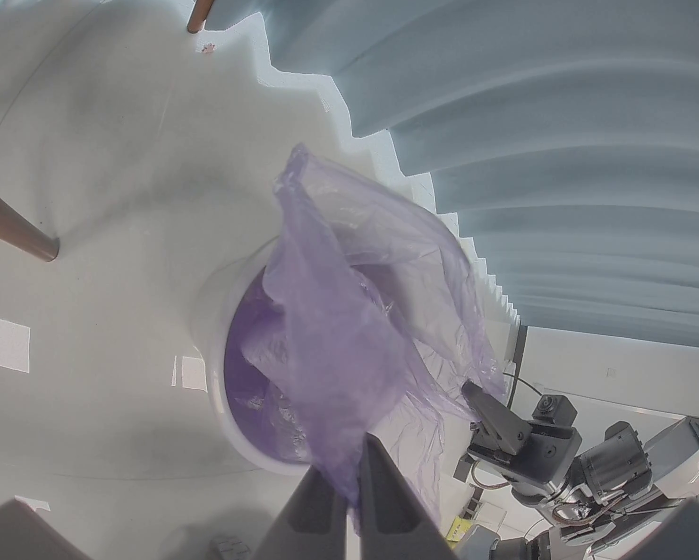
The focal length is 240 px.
Distance of pixel (x=564, y=342) from the lens? Use cm. Roughly is fine. Just the number.
173
How far from the camera would you say pixel (x=324, y=127) is? Use cm. Roughly is fine. Just the number.
48
the depth at pixel (x=504, y=281)? Use cm. Roughly is fine. Just the number.
124
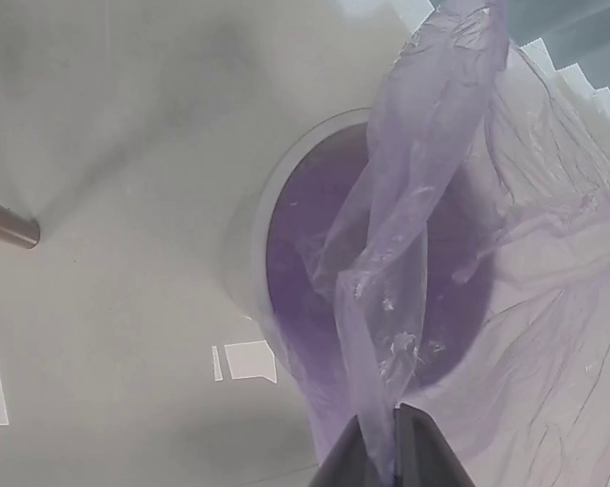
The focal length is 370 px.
Distance of pixel (x=281, y=463) from the lens? Use cm. Roughly is fine. Just the number.
46
How far from the camera would you say pixel (x=228, y=315) is? Use cm. Roughly is fine. Just the number.
46
the depth at pixel (x=197, y=217)? Use cm. Roughly is fine. Just the number.
45
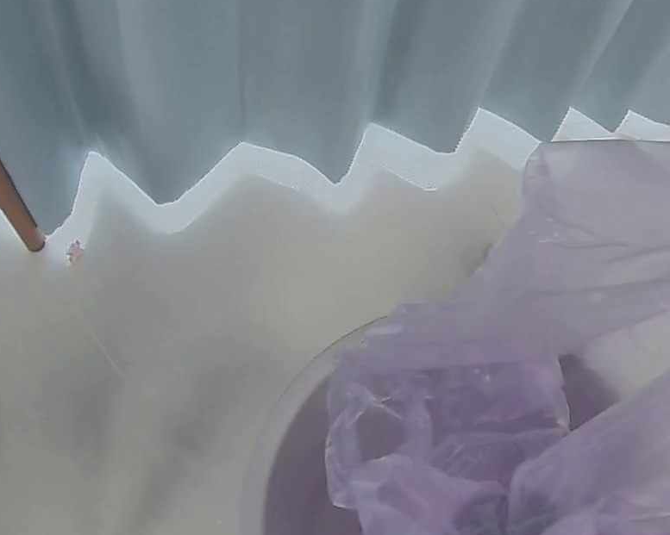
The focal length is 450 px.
Distance of pixel (x=287, y=140) from the lens? Use cm. Roughly is fine. Just the number.
59
How far from the camera would you say pixel (x=510, y=37) is? Use cm. Roughly is fine. Just the number.
60
the depth at pixel (x=166, y=398)? Use cm. Roughly is fine. Just the number.
45
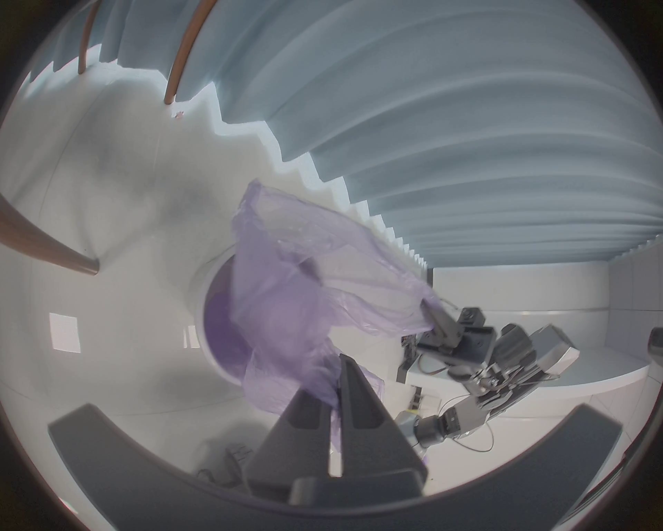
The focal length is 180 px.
Distance of pixel (x=347, y=186) from the lens? Use cm. Roughly is fine. Just the number.
75
How far from the camera would you say pixel (x=479, y=146) is? Use cm. Roughly is fine. Just the number.
40
the depth at pixel (x=350, y=132)? Use cm. Roughly is fine. Just the number.
48
